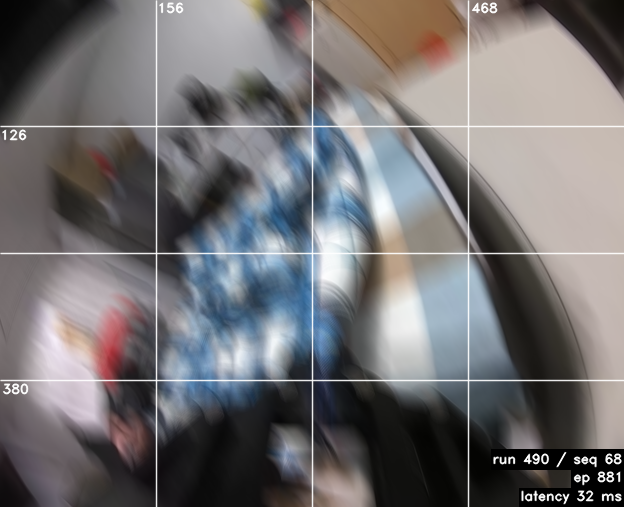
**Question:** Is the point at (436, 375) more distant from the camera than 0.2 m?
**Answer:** no

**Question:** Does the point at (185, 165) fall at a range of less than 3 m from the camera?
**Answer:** yes

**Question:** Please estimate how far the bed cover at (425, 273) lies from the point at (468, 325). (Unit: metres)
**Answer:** 0.043 m

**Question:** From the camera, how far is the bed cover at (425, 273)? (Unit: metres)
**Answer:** 0.137 m

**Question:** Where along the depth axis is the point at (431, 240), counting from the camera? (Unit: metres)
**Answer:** 0.144 m

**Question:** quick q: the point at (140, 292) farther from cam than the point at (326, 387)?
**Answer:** yes

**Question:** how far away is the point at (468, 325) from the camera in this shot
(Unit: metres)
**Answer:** 0.105 m

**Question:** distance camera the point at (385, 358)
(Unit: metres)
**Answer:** 0.132 m

